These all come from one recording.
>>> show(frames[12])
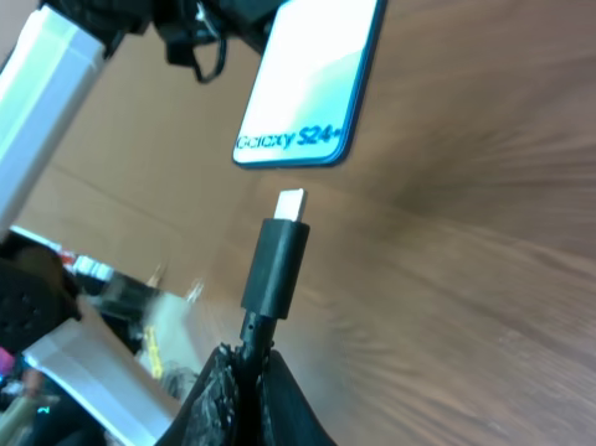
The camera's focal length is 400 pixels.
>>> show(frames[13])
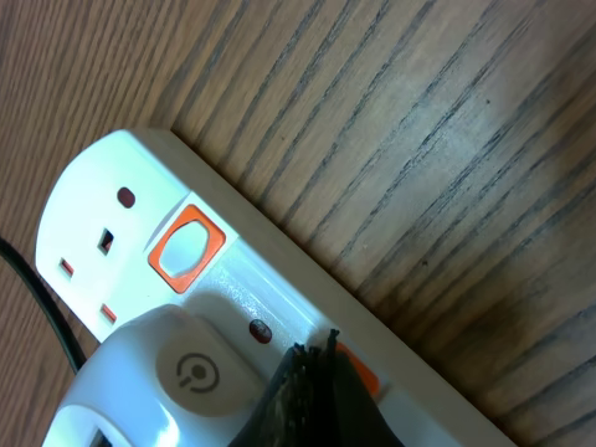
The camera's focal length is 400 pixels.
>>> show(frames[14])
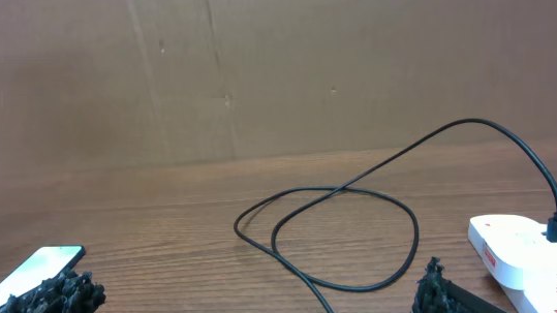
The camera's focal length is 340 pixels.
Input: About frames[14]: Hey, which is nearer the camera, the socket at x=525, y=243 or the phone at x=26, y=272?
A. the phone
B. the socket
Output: B
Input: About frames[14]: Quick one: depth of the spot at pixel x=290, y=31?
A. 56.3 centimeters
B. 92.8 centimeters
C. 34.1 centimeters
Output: A
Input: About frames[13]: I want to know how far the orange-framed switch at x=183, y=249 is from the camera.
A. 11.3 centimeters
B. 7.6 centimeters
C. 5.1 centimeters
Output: A
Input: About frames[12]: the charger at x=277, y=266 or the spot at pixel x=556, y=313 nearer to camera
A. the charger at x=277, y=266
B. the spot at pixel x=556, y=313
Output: A
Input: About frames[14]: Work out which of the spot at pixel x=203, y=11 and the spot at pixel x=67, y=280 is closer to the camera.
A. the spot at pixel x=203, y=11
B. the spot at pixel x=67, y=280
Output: B
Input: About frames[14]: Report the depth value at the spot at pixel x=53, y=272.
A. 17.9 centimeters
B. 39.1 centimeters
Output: B
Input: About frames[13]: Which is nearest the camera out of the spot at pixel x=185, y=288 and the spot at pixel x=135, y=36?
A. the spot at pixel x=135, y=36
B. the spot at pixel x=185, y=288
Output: B
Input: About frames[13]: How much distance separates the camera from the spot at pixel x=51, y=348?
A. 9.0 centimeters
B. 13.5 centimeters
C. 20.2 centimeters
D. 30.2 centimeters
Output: C
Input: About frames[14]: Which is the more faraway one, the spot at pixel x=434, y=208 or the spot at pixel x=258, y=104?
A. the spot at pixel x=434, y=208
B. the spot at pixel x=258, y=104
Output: B
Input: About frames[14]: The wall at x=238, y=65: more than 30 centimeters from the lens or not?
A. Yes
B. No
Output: A
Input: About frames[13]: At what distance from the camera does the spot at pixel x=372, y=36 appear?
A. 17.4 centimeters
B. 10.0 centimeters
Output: B
